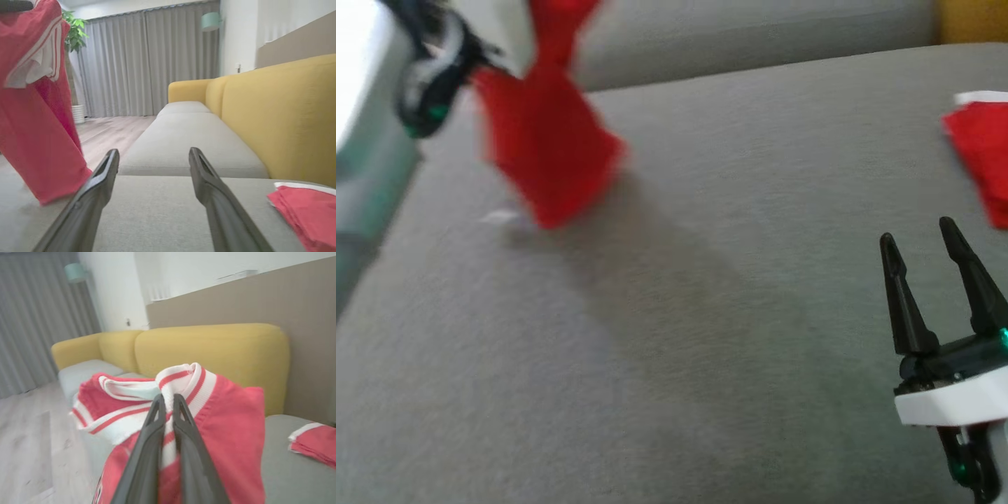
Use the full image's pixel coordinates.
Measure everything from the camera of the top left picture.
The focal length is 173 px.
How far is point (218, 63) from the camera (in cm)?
332.1
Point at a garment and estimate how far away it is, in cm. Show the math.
Location: (29, 115)
Edge pixels: (13, 13), (43, 204)
Size in the image = √((43 − 13)² + (204 − 13)²) = 193 px
Physical size ≈ 33.6 cm
Distance from the camera = focal length × physical size / size in the image = 173 × 33.6 / 193 = 30.1 cm
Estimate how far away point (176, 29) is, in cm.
328.6
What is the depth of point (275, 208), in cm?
31.5
